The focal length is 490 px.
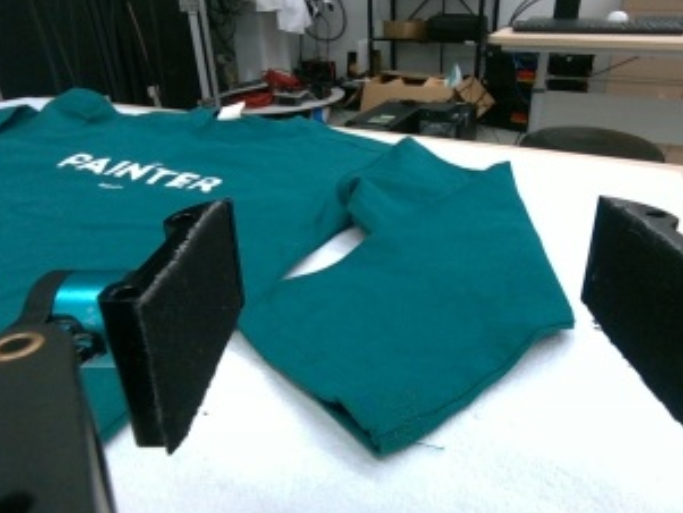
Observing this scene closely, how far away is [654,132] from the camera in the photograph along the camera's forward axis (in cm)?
144.1

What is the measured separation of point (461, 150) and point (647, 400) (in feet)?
0.969

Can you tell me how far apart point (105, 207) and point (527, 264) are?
0.264 meters

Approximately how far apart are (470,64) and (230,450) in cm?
297.7

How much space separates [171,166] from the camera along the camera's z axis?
394 millimetres

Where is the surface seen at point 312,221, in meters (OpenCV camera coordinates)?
(-0.018, -0.022, 0.307)

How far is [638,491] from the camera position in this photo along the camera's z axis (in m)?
0.138

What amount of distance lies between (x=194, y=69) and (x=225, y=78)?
32.8cm

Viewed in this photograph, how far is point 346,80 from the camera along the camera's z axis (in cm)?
278.3

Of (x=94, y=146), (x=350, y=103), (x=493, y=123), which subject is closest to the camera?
(x=94, y=146)

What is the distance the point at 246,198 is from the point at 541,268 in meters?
0.199

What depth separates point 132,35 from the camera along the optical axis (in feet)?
6.176

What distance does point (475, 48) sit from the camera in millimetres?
2722

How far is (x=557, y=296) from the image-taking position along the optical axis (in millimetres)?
209

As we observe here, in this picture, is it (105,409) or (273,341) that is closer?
(105,409)

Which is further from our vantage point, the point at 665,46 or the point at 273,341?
the point at 665,46

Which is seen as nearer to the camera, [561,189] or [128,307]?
[128,307]

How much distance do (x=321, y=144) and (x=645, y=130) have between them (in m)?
1.424

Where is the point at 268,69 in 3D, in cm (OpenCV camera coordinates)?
(-35.6, -93.0, 246.9)

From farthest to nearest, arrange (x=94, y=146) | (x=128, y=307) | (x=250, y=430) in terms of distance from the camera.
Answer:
(x=94, y=146) → (x=250, y=430) → (x=128, y=307)

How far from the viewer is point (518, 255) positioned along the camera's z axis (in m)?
0.246

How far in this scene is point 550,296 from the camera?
21.1 cm

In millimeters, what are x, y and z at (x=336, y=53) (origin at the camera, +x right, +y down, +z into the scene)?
(-22, -1202, 2918)
